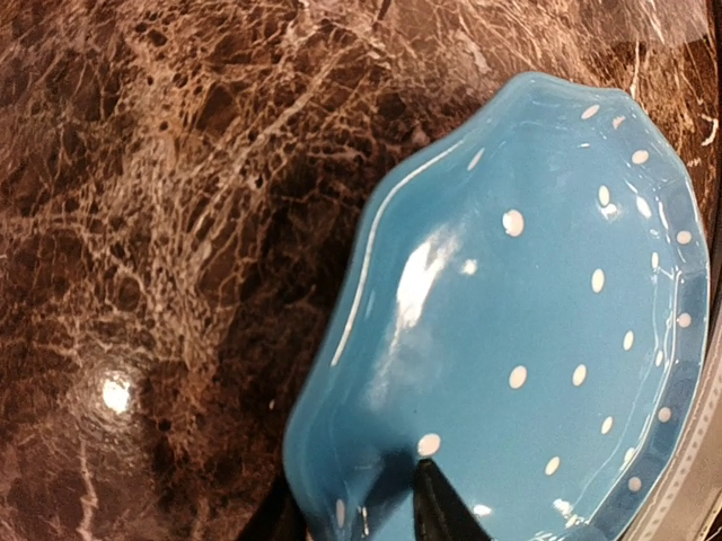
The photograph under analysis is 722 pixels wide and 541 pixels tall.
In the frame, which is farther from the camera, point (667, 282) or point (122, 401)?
point (667, 282)

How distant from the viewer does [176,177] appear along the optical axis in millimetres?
80

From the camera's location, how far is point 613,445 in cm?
12.9

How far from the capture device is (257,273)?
8.8 centimetres

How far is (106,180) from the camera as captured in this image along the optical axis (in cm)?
7.5

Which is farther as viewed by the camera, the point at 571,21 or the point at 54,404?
the point at 571,21

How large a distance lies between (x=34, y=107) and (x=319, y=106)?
2.87 inches

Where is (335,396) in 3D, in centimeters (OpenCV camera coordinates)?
(-0.4, 2.8, 8.4)

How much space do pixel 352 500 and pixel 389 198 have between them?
0.076 m

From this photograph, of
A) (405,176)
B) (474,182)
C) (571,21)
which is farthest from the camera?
(571,21)

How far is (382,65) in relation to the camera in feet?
0.308

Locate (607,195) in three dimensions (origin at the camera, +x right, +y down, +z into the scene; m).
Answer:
(0.087, -0.026, 0.111)

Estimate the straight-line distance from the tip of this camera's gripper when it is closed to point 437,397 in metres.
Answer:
0.029

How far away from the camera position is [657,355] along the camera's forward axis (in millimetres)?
134

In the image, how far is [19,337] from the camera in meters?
0.069

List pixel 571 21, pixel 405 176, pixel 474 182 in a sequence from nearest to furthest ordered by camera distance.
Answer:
pixel 405 176 < pixel 474 182 < pixel 571 21

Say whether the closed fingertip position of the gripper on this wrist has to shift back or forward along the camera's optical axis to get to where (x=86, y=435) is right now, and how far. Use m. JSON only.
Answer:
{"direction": "back", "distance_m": 0.017}

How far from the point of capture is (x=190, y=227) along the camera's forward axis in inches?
3.23

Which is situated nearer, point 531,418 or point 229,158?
point 229,158

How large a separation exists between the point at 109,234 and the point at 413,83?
0.086 meters

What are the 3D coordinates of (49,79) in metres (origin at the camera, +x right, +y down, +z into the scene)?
(-0.074, -0.047, 0.066)

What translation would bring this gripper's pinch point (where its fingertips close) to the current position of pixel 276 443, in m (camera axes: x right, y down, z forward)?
(-0.022, -0.010, 0.000)

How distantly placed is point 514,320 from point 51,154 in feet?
0.418

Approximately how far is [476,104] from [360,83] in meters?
0.037

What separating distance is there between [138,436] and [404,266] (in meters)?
0.078

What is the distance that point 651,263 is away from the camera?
125 millimetres

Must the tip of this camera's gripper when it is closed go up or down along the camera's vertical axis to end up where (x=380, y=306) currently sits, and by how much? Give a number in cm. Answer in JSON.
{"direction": "up", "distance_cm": 4.6}
